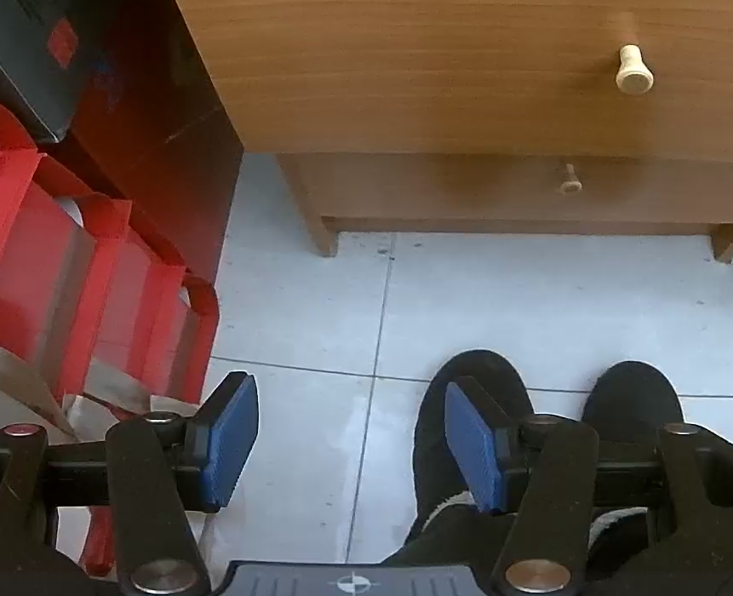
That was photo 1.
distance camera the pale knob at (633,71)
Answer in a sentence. In this image, the depth of the pale knob at (633,71) is roughly 213 mm.
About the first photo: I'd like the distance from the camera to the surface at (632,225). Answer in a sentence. The distance between the lens and the surface at (632,225) is 532 mm.
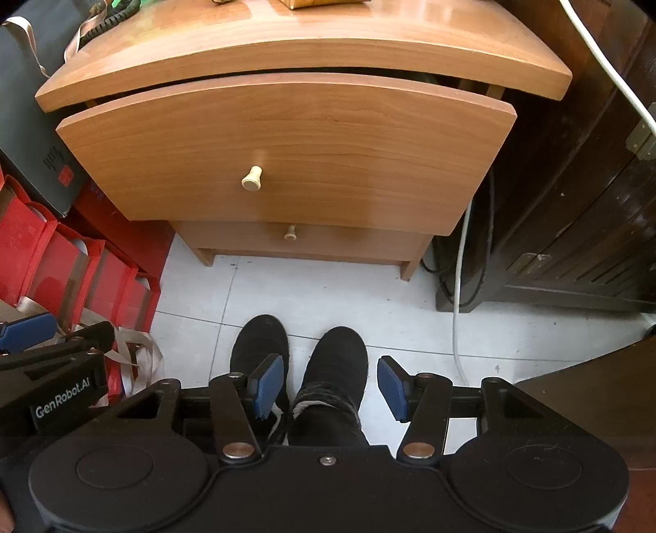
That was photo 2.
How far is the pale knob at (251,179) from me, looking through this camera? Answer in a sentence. From the lens, the pale knob at (251,179) is about 204 mm away.
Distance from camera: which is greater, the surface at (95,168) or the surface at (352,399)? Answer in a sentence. Between the surface at (352,399) and the surface at (95,168), the one that lies farther from the camera is the surface at (352,399).
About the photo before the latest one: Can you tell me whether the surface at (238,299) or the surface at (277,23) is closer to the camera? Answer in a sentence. Comparing how far the surface at (238,299) and the surface at (277,23) are from the camera, the nearer is the surface at (277,23).
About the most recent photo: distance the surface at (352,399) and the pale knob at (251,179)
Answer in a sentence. distance from the surface at (352,399) to the pale knob at (251,179) is roughly 335 mm
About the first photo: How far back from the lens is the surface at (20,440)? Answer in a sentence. The depth of the surface at (20,440) is 88 mm.
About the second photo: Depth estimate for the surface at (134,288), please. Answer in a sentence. The estimated depth of the surface at (134,288) from the camera is 462 mm.
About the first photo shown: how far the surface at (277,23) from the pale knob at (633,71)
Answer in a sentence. A straight line from the surface at (277,23) to the pale knob at (633,71) would be 139 mm long.
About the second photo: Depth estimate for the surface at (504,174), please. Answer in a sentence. The surface at (504,174) sits 273 mm from the camera.
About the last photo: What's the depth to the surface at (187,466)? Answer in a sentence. The distance from the camera to the surface at (187,466) comes out to 47 mm.
